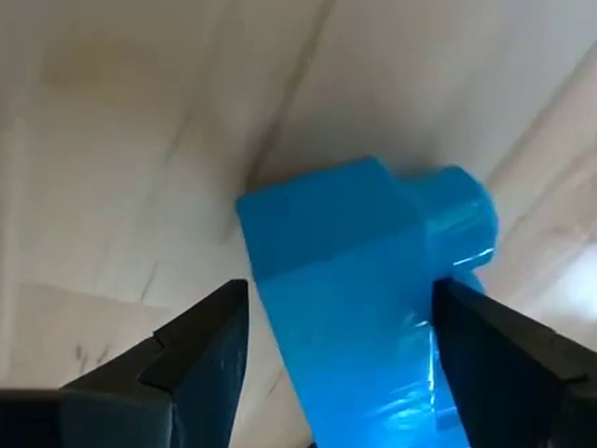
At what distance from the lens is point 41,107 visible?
3.71 inches

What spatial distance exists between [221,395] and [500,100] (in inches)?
3.60

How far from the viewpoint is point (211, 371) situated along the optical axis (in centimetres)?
7.6

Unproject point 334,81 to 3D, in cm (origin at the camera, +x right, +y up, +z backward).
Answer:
(0.8, 3.2, -9.9)

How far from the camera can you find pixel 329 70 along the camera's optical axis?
0.098m

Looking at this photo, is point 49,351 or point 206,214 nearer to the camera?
point 206,214

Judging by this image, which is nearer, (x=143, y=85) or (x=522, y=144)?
(x=143, y=85)

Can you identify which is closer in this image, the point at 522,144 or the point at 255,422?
the point at 522,144

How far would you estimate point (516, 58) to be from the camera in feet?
0.333

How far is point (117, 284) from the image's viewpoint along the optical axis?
0.125 meters

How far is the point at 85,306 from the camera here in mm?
129

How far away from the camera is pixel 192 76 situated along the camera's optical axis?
0.095 m

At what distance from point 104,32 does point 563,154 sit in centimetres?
11.5

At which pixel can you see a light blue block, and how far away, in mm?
[364,297], 99 mm

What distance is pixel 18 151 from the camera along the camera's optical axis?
0.099 meters

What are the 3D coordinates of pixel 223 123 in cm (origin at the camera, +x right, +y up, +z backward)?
(-1.7, 2.3, -10.2)

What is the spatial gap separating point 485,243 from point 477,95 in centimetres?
3.5
